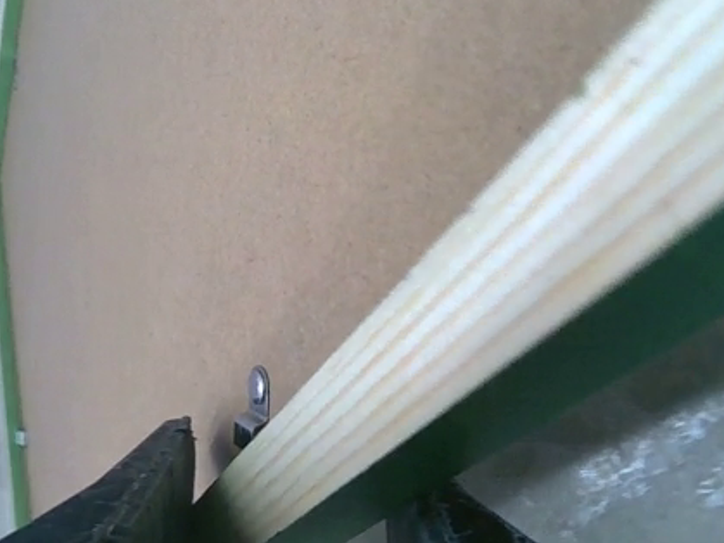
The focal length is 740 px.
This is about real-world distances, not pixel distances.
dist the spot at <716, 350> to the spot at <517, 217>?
Roughly 5.1 inches
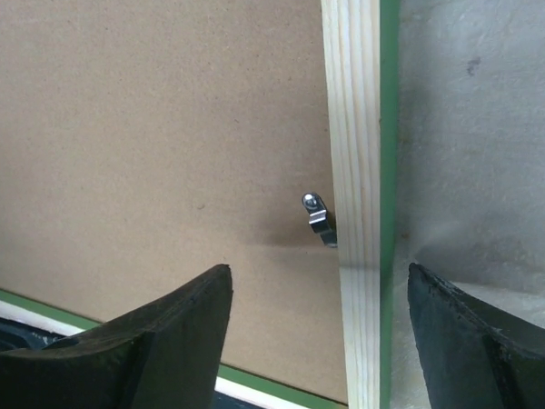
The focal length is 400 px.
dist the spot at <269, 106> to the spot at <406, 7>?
Roughly 2.2 inches
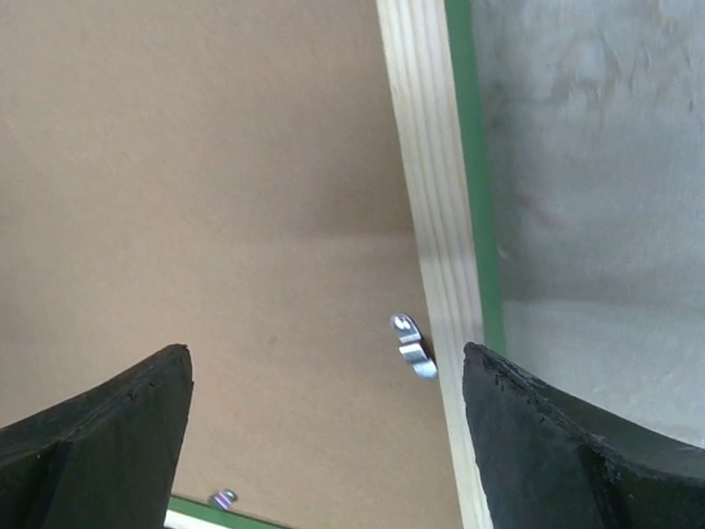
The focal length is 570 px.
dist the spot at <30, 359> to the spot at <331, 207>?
Roughly 8.3 inches
